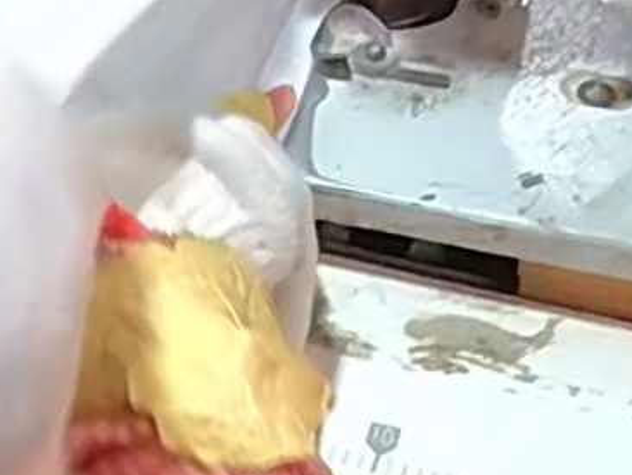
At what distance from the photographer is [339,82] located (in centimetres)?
39.2

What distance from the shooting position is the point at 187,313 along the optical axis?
219 millimetres

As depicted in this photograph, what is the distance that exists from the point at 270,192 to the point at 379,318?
122 mm

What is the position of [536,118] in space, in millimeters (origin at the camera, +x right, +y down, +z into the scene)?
(80, -43, 377)

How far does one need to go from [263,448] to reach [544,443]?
169 millimetres

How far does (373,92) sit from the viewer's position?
388mm

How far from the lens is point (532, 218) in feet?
1.140

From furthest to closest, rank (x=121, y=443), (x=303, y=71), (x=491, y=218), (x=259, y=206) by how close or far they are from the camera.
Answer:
(x=303, y=71) → (x=491, y=218) → (x=259, y=206) → (x=121, y=443)

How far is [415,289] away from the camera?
394 mm

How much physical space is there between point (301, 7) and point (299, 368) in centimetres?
21.9

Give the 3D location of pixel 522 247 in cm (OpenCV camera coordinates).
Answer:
(7.0, 0.4, 35.5)

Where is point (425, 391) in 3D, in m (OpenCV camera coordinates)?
(0.039, 0.054, 0.369)

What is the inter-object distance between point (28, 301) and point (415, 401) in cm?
24.2

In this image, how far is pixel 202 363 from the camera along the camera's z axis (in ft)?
0.702

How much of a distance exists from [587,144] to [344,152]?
8.7 centimetres

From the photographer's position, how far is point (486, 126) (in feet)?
1.229

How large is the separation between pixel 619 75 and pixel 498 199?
7.8cm

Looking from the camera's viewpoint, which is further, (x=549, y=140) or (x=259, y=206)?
(x=549, y=140)

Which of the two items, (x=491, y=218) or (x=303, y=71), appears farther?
(x=303, y=71)

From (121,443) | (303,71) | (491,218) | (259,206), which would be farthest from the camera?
(303,71)

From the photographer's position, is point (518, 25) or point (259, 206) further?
point (518, 25)

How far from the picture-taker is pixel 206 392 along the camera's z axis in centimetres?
21.0

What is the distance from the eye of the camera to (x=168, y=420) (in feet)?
0.675
